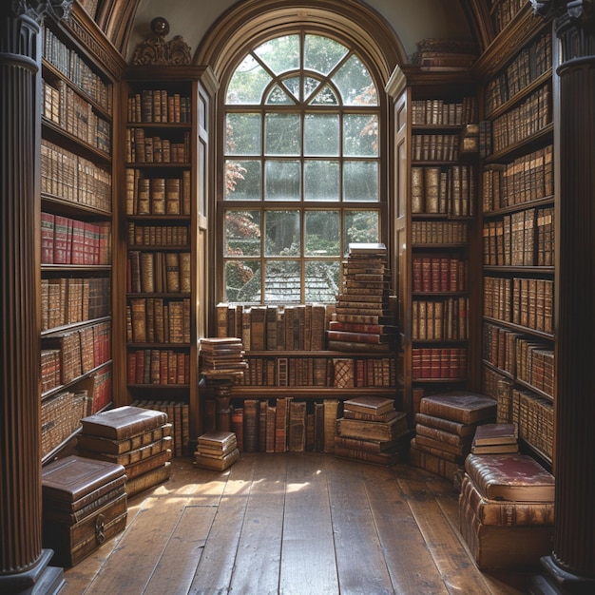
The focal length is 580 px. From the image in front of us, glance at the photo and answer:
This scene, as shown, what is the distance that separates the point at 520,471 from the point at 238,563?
1.42m

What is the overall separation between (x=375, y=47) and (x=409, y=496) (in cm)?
337

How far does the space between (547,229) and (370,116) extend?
216 cm

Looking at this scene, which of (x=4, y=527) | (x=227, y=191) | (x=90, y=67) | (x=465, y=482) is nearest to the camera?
(x=4, y=527)

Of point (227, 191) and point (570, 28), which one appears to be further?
point (227, 191)

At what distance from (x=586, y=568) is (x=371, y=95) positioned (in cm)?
380

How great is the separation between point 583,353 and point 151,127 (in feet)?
11.0

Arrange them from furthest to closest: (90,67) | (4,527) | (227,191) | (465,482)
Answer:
(227,191), (90,67), (465,482), (4,527)

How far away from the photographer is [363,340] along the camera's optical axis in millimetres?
4355

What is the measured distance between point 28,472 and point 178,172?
9.03ft

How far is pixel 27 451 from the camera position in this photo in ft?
7.75

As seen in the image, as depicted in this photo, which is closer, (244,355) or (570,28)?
(570,28)

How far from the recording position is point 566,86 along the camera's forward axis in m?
2.37

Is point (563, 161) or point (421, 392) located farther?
point (421, 392)

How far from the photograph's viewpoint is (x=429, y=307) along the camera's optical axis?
429 centimetres

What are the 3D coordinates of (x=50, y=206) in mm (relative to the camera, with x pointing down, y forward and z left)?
(-555, 3525, 1507)

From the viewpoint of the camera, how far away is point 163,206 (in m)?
4.25

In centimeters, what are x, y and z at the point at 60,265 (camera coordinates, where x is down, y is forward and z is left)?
(-18, 331, 136)

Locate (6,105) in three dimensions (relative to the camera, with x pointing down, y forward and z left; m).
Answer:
(-0.76, 2.29, 1.15)

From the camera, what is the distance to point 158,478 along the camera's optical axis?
12.1 feet

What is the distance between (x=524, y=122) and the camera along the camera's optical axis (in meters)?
3.48

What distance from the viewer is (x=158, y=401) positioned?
443 cm

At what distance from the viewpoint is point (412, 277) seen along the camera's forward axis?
427cm
